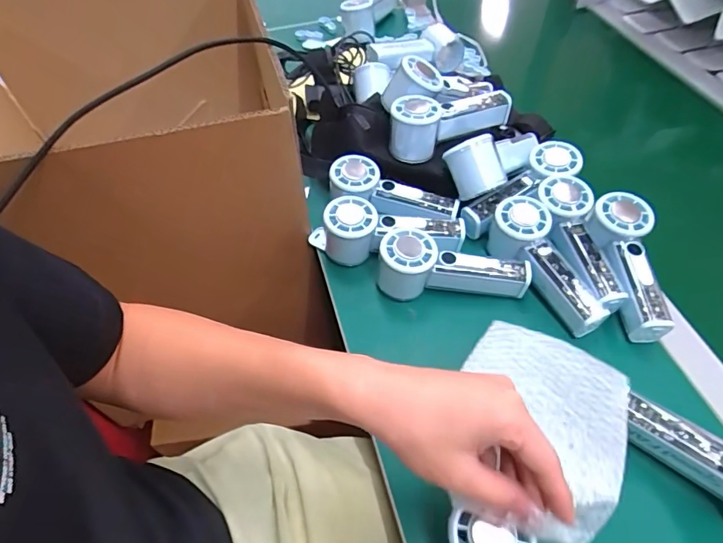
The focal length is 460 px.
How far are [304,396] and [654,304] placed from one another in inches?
13.77

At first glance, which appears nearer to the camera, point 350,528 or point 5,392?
point 5,392

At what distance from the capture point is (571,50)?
1.000 m

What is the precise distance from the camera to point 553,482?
0.269 m

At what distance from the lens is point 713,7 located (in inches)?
27.74

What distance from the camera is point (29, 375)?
0.765ft

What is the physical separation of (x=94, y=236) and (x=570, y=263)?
1.588 ft

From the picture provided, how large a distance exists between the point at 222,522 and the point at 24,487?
0.210 meters

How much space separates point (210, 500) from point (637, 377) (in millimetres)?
418

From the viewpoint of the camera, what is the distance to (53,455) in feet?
0.749

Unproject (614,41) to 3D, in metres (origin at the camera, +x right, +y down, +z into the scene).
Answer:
(0.488, -0.442, 0.884)

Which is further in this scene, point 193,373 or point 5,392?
point 193,373

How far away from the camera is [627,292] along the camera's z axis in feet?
1.465

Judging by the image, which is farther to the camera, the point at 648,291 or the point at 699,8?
the point at 699,8

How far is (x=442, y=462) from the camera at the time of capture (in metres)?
0.263

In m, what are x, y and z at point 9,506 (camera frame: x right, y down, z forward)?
(-0.151, 0.101, 0.196)

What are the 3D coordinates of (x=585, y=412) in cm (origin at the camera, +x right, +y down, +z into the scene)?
(16.8, 10.6, 34.3)

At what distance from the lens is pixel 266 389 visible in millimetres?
307

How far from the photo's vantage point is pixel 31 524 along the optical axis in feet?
0.670

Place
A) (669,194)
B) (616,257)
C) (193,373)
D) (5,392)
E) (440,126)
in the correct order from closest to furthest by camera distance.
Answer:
(5,392) < (193,373) < (616,257) < (440,126) < (669,194)

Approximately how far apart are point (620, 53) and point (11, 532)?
3.575ft

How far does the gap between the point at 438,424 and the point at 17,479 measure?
20.6 centimetres

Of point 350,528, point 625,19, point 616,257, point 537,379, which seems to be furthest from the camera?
point 625,19
